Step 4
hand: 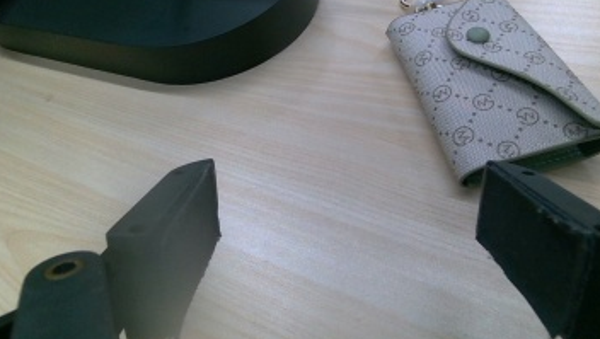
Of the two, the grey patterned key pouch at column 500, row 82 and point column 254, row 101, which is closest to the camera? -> The grey patterned key pouch at column 500, row 82.
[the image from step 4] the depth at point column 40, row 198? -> 19.9 cm.
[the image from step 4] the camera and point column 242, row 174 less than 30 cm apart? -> Yes.
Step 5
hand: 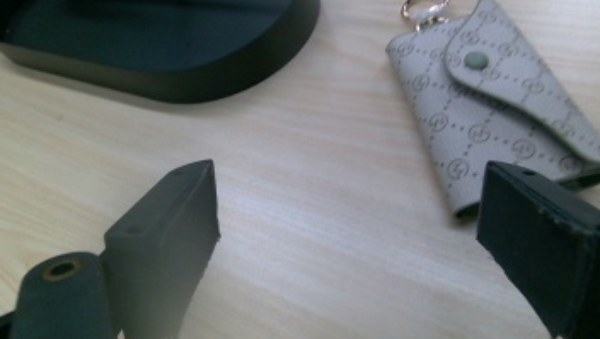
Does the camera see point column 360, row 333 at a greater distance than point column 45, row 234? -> No.
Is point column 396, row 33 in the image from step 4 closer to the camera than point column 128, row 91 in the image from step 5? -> Yes.
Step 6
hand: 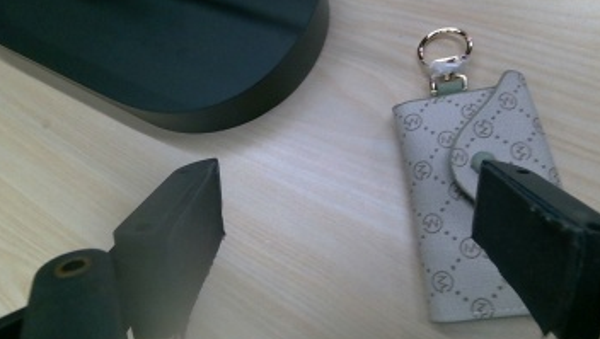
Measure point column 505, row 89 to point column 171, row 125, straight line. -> 17.3 cm.
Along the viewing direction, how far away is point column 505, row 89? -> 16.4 cm.
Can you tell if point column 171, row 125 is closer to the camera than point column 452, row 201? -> No.
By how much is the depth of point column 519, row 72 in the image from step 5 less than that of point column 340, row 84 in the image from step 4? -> 4.6 cm.
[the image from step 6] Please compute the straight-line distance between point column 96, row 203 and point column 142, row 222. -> 17.3 cm.
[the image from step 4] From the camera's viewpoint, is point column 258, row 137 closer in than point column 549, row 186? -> No.
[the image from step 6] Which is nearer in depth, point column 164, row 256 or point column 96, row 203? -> Point column 164, row 256.
